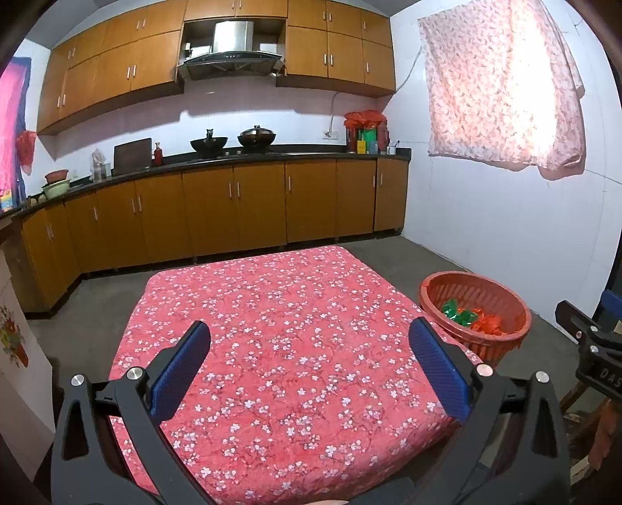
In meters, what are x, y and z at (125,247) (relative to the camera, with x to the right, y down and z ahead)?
(-1.428, -0.039, 1.447)

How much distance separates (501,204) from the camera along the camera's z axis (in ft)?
3.876

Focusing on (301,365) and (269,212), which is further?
(269,212)

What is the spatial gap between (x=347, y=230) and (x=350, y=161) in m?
0.591

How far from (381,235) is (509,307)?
1.881 metres

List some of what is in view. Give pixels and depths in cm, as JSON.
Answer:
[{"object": "red flowered cover", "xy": [280, 349], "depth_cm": 32.9}, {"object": "dark bench", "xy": [253, 155], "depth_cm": 164.4}]

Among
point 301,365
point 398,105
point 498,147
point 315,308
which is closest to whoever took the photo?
point 301,365

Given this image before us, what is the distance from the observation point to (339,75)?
5.517 feet

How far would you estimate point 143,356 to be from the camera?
0.930ft

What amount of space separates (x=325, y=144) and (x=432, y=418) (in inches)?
95.18

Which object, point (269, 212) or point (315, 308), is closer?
point (315, 308)

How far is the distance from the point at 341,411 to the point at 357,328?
158 millimetres

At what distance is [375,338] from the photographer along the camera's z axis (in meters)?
0.345

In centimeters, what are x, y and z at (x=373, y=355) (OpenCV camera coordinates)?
(8.9, 14.7, 31.1)

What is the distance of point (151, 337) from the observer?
1.067 ft

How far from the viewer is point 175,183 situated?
1.445m

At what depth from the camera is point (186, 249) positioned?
1646mm

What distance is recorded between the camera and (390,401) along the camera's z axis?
0.236 meters
